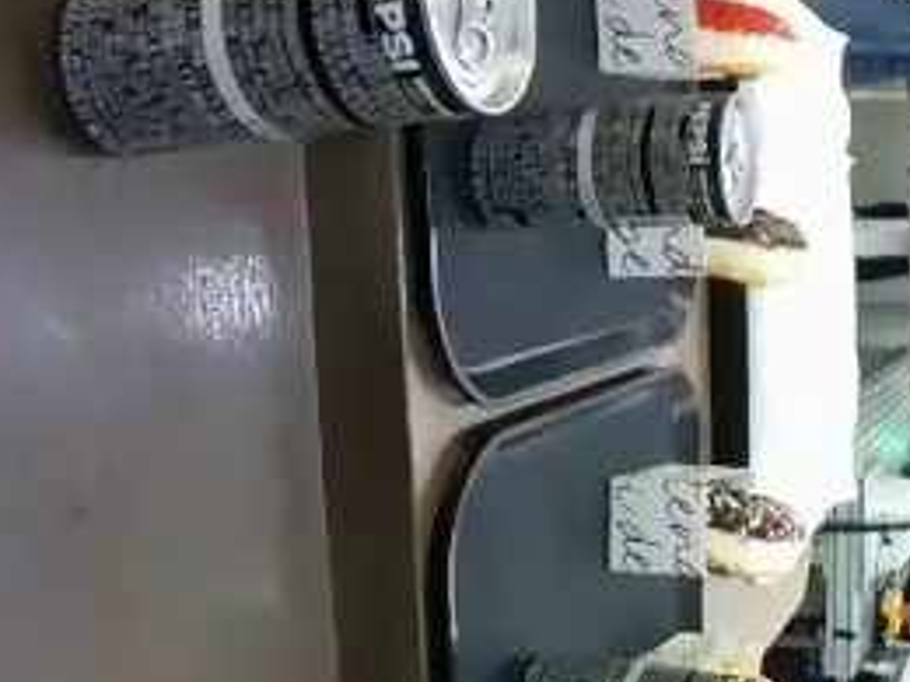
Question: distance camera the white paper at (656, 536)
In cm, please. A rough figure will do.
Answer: 69 cm

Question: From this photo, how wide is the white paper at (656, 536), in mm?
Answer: 50 mm

